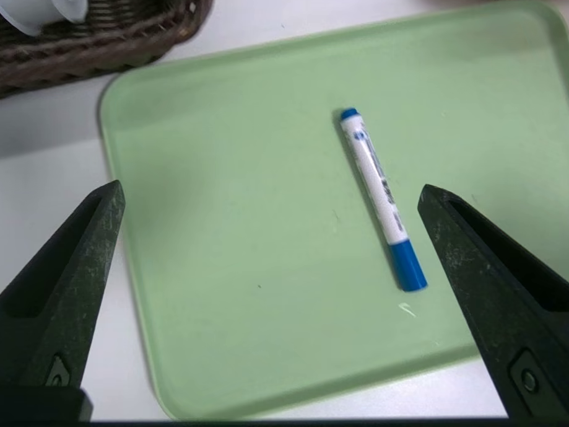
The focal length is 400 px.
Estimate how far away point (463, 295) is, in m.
0.100
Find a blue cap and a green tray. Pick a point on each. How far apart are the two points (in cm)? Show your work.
Blue cap: pixel (403, 254), depth ≈ 29.6 cm
Green tray: pixel (282, 323), depth ≈ 30.1 cm
Difference across the image ≈ 10.4 cm
Depth difference = 30.1 - 29.6 = 0.5 cm
Distance = √(difference across the image² + depth difference²) = √(10.4² + 0.5²) = 10.4 cm
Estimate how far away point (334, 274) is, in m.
0.306
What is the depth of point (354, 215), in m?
0.313
